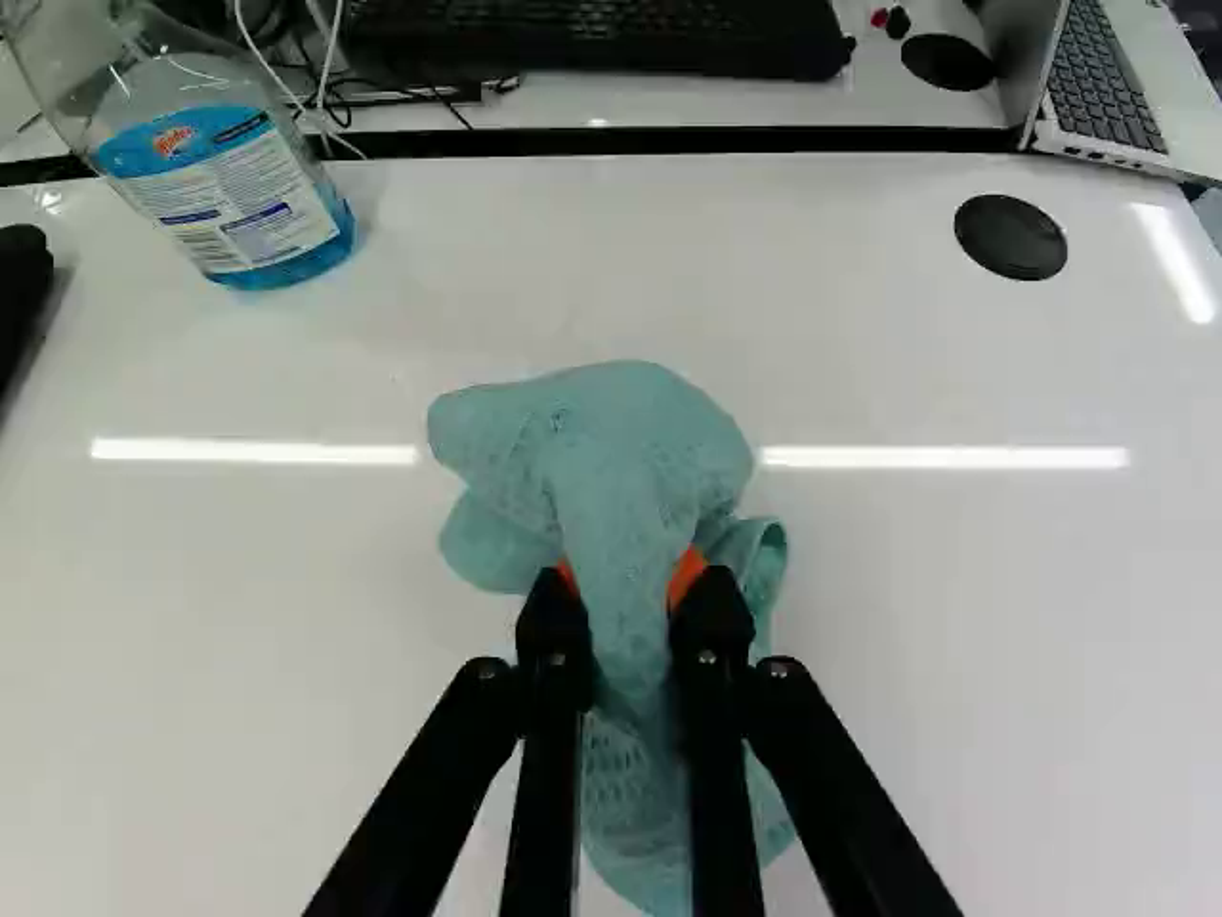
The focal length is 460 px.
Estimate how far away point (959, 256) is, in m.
0.350
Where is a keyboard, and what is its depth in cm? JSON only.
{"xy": [1093, 85], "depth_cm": 39.0}
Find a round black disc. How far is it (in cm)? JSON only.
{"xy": [1003, 234], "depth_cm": 35.6}
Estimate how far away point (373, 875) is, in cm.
8.0
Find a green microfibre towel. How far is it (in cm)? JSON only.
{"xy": [608, 467], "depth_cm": 12.1}
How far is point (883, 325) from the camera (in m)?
0.328
